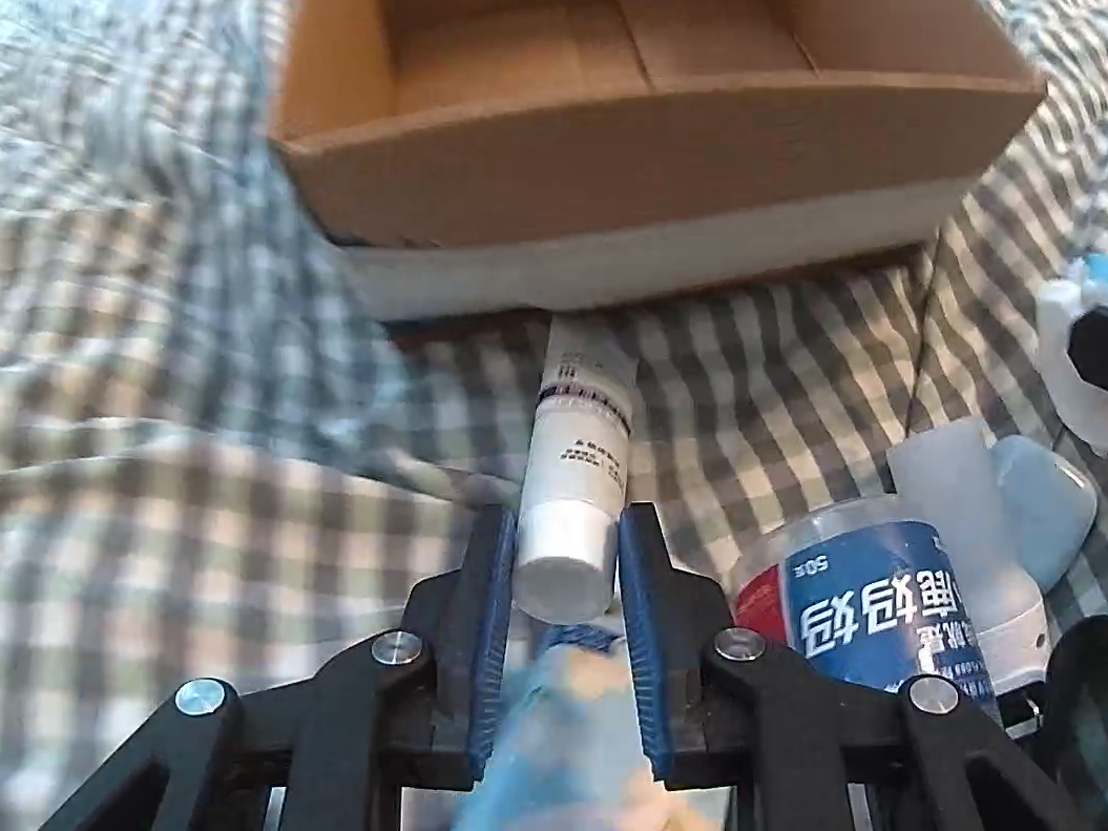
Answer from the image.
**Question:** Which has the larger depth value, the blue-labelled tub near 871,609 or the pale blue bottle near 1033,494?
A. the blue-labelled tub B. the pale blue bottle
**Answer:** B.

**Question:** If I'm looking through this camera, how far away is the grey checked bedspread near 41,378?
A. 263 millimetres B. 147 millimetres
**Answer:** B.

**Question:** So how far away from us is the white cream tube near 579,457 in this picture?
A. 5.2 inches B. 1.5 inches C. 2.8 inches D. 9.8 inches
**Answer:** A.

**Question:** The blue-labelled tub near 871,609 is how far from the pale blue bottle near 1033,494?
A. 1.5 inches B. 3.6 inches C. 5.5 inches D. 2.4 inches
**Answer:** B.

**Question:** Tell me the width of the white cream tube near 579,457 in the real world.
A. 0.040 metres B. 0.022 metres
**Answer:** B.

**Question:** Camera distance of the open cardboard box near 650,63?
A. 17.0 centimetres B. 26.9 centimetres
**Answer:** B.

